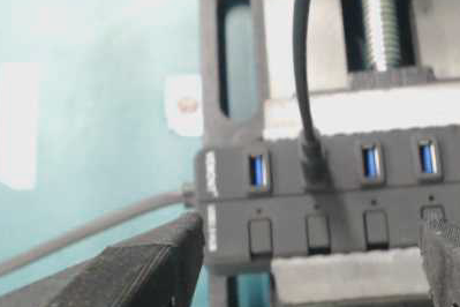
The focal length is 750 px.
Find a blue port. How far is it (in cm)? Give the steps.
Position in the image: (428, 154)
Edges: (427, 142), (427, 173)
Span in the image = 173 - 142 = 31 px
True span: about 1.2 cm
Distance from the camera = focal length * true span / span in the image = 750 * 1.2 / 31 = 29.0 cm
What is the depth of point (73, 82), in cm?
35.2
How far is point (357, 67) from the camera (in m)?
0.34
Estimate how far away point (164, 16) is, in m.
0.36
